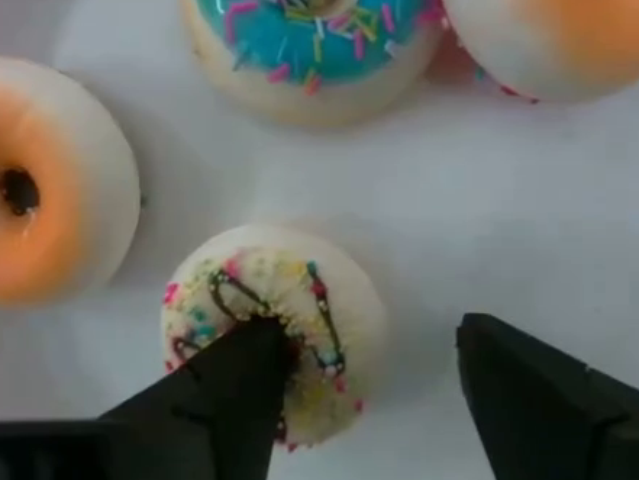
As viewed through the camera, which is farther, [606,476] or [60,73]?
[60,73]

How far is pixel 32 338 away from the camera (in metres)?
0.11

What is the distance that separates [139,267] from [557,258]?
3.72 inches

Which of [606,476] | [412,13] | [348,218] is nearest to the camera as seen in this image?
[606,476]

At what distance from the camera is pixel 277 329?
91mm

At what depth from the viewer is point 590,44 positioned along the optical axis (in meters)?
0.07

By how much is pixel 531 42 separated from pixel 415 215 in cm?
4.2

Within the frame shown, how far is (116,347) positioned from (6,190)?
43 millimetres

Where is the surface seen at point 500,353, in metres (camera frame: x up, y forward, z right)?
(-0.020, 0.082, 0.032)

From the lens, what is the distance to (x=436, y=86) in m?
0.10

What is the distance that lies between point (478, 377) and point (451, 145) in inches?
1.87

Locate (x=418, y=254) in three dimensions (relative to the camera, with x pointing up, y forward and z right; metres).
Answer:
(-0.003, 0.105, 0.022)

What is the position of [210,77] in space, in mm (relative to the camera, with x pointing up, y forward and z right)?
(32, 94, -22)

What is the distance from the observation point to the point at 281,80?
85mm

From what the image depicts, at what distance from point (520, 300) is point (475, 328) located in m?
0.02

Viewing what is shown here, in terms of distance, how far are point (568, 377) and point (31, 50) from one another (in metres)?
0.12

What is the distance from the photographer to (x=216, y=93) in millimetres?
98

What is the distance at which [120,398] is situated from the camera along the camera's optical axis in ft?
0.38

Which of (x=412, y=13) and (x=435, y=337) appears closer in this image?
(x=412, y=13)

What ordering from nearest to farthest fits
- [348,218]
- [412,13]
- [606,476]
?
[606,476]
[412,13]
[348,218]

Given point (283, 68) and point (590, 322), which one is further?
point (590, 322)

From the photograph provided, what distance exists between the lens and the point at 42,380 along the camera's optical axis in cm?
11.0

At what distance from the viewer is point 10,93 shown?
8.3cm
